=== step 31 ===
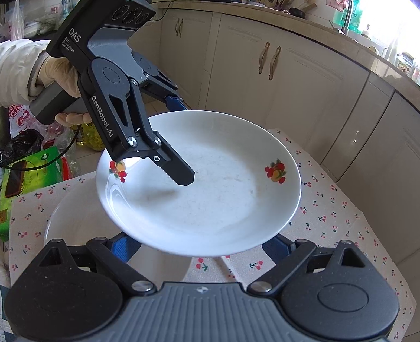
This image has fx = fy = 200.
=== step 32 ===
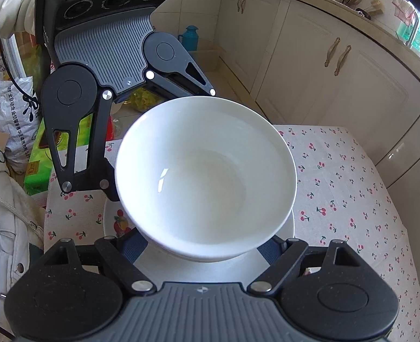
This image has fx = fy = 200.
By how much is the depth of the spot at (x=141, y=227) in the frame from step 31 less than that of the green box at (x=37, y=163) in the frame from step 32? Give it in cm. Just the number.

31.4

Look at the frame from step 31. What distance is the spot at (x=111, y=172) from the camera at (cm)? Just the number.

13.7

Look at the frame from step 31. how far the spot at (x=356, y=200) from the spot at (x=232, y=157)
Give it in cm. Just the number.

56.4

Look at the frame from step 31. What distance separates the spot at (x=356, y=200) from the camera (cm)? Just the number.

51.7

